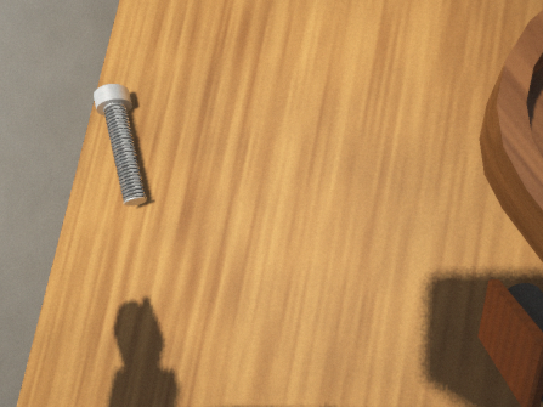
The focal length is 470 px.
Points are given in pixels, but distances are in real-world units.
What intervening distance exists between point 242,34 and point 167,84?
0.033 metres

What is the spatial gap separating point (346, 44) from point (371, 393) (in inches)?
4.26

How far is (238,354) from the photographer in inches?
5.79

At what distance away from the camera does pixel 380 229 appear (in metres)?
0.142

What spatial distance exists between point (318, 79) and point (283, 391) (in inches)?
3.90

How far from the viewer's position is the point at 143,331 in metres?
0.157

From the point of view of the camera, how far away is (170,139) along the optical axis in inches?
6.56

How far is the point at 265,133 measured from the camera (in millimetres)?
157

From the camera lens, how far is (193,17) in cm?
17.3

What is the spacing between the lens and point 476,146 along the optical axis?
0.452 ft

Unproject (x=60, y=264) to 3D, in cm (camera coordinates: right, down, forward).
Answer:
(-7.7, 2.2, 17.1)

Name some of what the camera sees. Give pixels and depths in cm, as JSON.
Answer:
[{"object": "bolt", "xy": [122, 141], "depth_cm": 16.1}]

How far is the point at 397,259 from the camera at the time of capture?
13.9 centimetres

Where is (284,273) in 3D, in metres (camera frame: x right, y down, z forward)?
(0.004, 0.022, 0.147)

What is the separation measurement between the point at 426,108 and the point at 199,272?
3.50 inches
